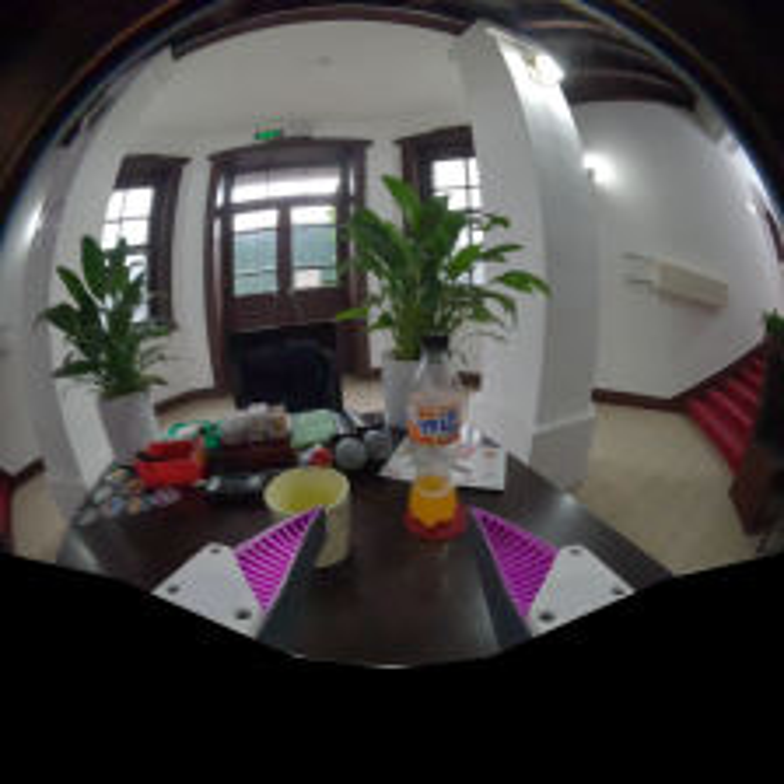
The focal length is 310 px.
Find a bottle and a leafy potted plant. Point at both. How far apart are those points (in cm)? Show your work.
Bottle: pixel (435, 393), depth ≈ 30.3 cm
Leafy potted plant: pixel (421, 274), depth ≈ 63.7 cm
Difference across the image ≈ 25.8 cm
Depth difference = 63.7 − 30.3 = 33.4 cm
Straight-line distance = √(difference across the image² + depth difference²) = √(25.8² + 33.4²) = 42.2 cm
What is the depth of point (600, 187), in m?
2.09
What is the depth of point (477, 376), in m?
3.61
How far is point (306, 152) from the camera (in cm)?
264.4
